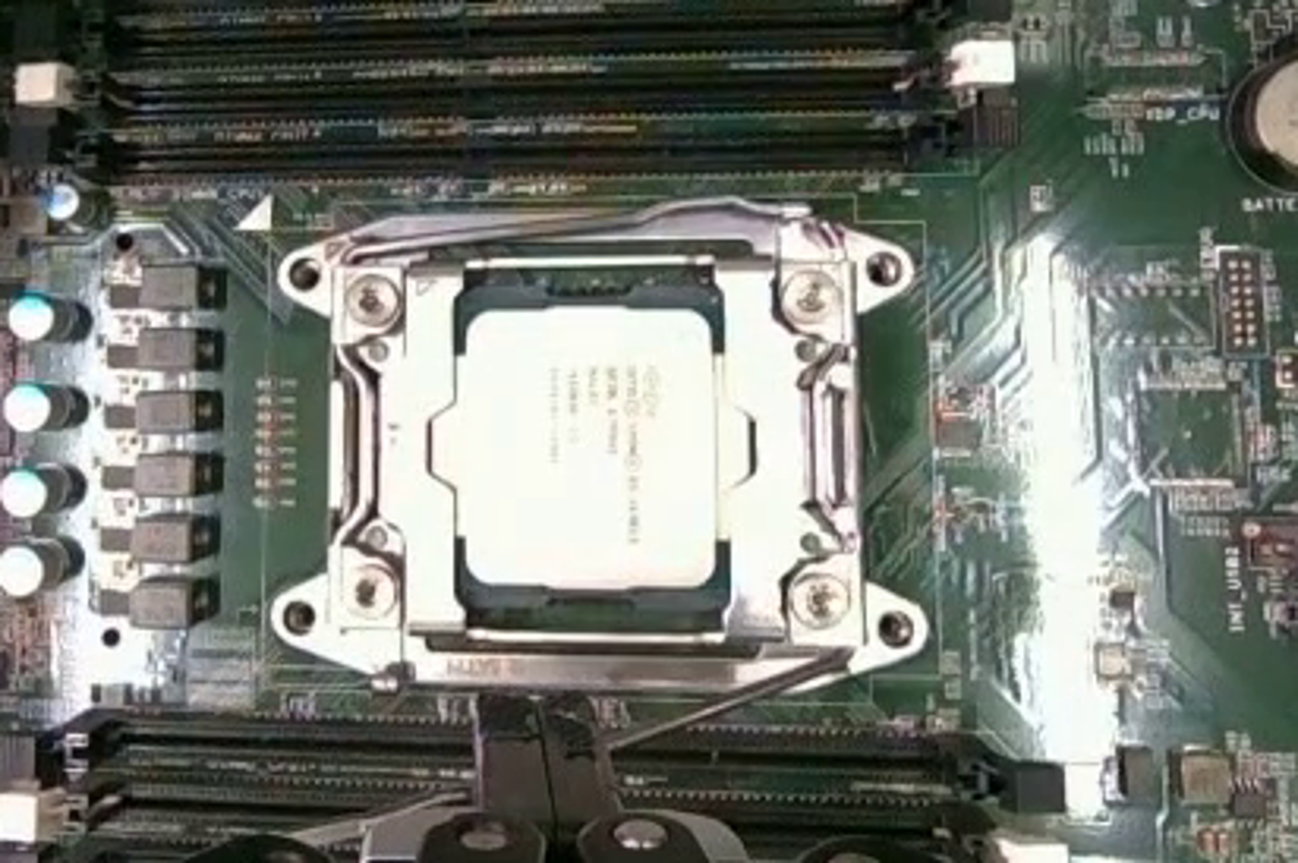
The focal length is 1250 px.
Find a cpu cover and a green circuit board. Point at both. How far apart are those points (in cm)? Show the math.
Cpu cover: pixel (584, 244), depth ≈ 20.4 cm
Green circuit board: pixel (1160, 404), depth ≈ 19.3 cm
Offset across the image ≈ 9.3 cm
Depth offset = 20.4 - 19.3 = 1.1 cm
Distance = √(offset across the image² + depth offset²) = √(9.3² + 1.1²) = 9.4 cm
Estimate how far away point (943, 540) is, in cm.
19.4
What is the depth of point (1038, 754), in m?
0.188
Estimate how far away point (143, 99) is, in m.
0.213
